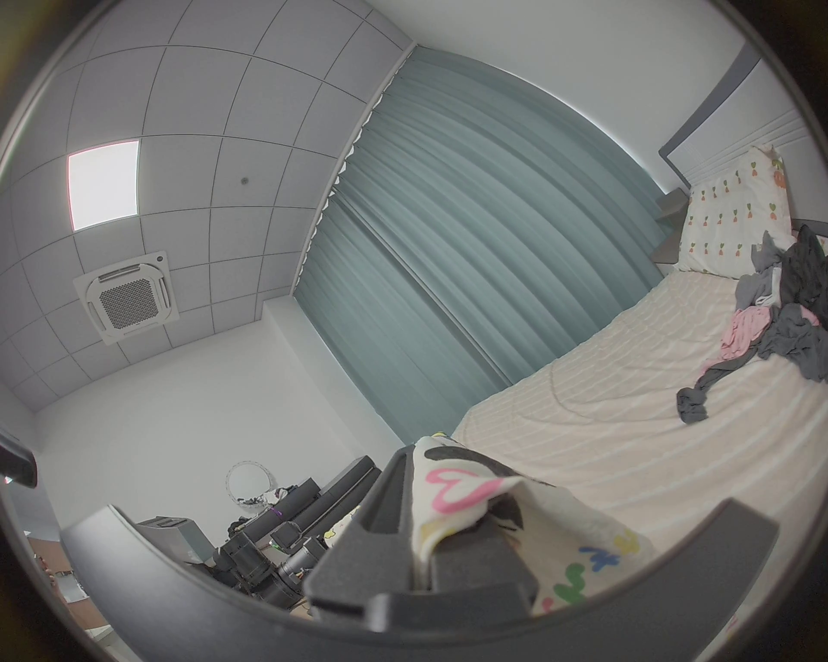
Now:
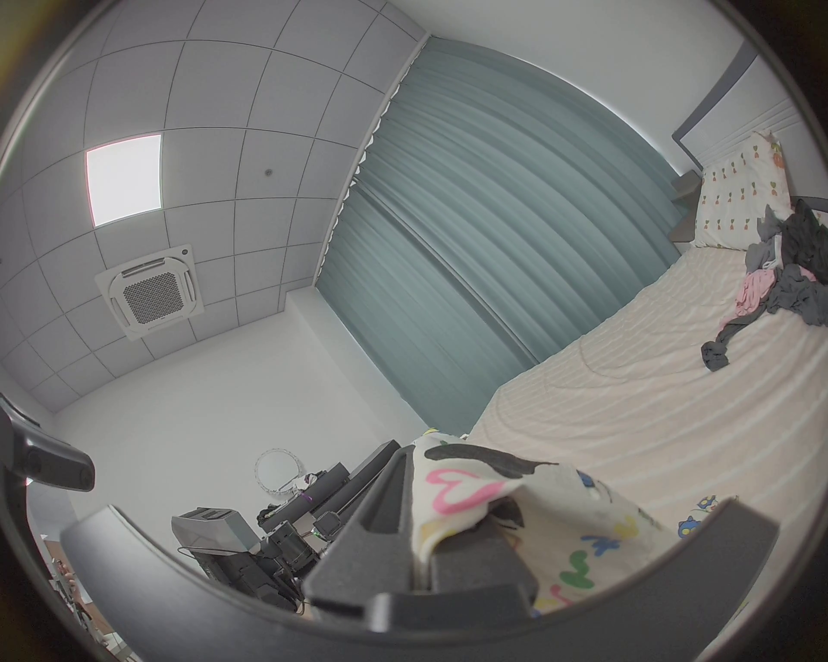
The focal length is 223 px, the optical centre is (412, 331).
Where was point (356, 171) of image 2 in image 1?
[335, 181]
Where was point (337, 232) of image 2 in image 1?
[315, 242]
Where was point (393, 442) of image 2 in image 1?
[367, 458]
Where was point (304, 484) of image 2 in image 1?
[274, 498]
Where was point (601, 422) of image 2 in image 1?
[560, 466]
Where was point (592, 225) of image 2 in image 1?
[570, 244]
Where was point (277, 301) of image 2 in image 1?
[254, 310]
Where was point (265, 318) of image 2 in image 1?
[241, 326]
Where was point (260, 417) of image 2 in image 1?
[232, 428]
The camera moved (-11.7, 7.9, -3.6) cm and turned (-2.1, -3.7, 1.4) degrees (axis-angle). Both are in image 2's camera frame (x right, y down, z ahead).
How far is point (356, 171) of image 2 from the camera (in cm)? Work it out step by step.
In image 1: (335, 181)
Lens distortion: too large to triangulate
Depth ≈ 204.6 cm
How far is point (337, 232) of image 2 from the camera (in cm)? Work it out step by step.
In image 1: (315, 242)
Lens distortion: too large to triangulate
Depth ≈ 252.3 cm
